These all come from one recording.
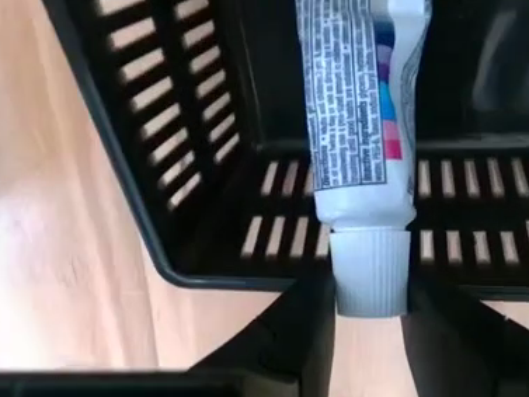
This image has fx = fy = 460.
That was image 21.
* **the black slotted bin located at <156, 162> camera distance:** 4.6 inches
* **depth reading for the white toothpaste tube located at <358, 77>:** 3.3 inches
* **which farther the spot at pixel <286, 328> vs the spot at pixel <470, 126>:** The spot at pixel <470, 126>
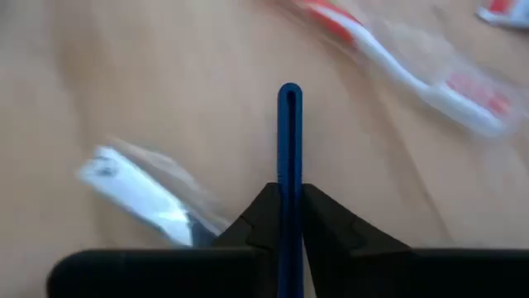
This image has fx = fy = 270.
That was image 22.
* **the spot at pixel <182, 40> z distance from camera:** 5.3 inches
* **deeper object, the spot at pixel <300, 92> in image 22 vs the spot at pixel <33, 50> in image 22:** The spot at pixel <33, 50> in image 22
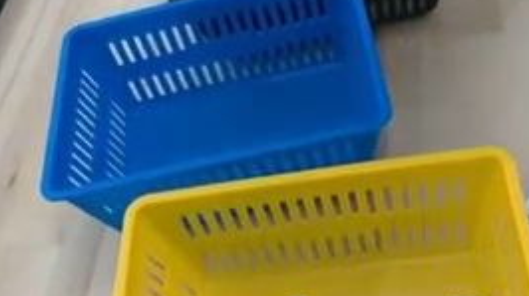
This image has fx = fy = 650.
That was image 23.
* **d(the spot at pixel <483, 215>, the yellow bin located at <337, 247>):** 2.5 inches
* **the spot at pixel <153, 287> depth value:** 10.1 inches
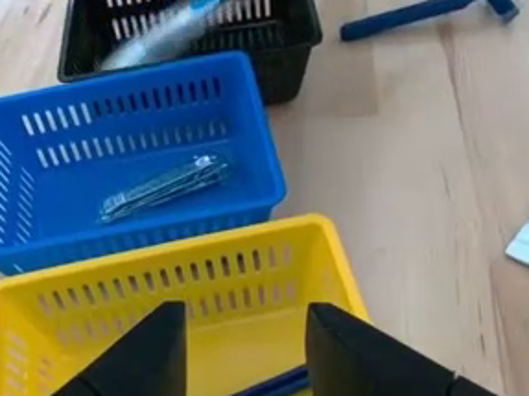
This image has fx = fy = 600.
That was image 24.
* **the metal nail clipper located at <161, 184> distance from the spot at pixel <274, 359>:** 4.7 inches
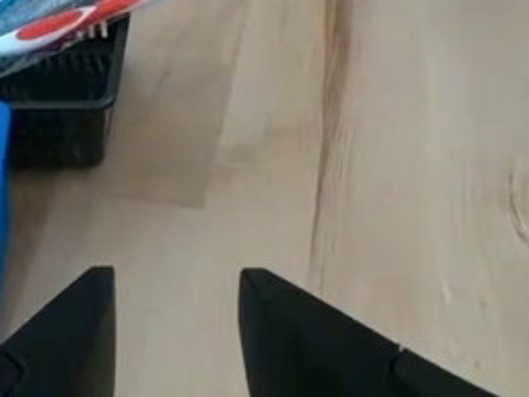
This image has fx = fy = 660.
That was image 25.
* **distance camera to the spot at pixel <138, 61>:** 13.5 inches
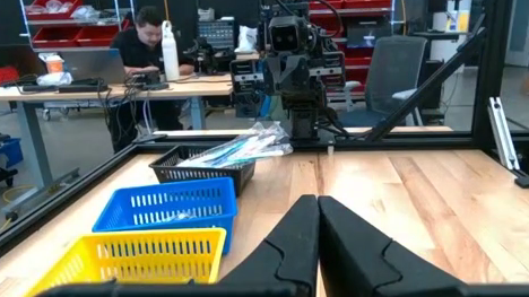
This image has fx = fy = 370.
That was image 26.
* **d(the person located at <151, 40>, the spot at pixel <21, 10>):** 106.6 inches
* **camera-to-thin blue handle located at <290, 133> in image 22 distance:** 4.2 inches
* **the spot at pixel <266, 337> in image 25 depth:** 3.7 inches
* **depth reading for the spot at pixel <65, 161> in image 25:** 11.3 inches
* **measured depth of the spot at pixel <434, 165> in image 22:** 4.7 inches
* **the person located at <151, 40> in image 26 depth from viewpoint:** 91.8 inches
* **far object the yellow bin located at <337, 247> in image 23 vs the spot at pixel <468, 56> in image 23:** The spot at pixel <468, 56> in image 23
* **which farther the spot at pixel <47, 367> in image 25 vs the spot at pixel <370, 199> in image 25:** The spot at pixel <370, 199> in image 25
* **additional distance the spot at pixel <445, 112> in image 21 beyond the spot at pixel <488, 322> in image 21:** 2.6 inches
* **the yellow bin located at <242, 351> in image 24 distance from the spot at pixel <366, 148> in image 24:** 5.8 inches
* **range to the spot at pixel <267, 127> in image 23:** 13.6 inches
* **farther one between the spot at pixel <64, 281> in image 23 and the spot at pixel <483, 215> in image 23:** The spot at pixel <64, 281> in image 23
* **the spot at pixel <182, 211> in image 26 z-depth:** 19.9 inches
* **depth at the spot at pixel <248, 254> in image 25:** 10.8 inches
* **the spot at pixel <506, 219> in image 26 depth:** 18.2 inches
